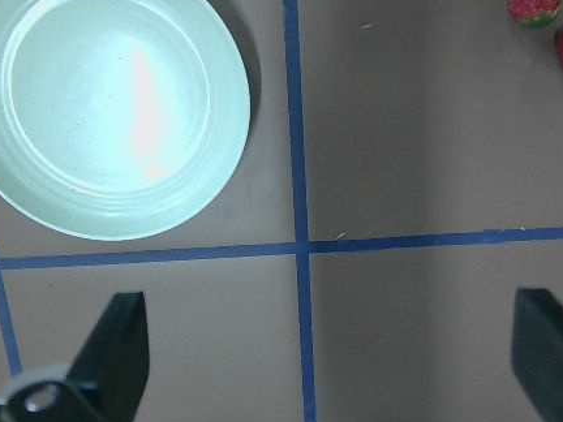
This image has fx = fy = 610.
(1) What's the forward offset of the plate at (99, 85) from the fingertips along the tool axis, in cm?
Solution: 27.0 cm
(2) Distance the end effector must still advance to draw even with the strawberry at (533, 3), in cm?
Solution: 24.9 cm
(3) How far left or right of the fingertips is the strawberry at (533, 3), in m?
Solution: Right by 0.139 m
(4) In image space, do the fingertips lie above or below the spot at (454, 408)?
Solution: Above
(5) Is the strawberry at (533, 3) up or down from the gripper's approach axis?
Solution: Up
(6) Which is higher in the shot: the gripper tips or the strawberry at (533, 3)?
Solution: The strawberry at (533, 3)
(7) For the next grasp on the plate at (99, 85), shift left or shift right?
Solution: Left
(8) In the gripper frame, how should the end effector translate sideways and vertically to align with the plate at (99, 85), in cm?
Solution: Left by 14.6 cm and up by 3.1 cm
